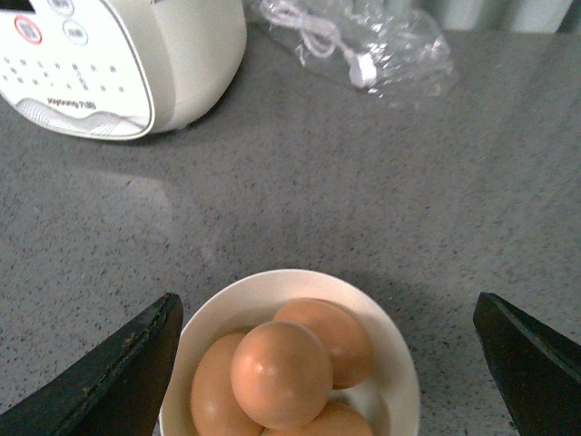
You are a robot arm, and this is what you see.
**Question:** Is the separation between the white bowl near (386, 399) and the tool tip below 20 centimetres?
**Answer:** yes

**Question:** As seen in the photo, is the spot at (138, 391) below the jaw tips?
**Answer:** yes

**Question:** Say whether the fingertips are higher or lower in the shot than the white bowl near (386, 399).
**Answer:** higher

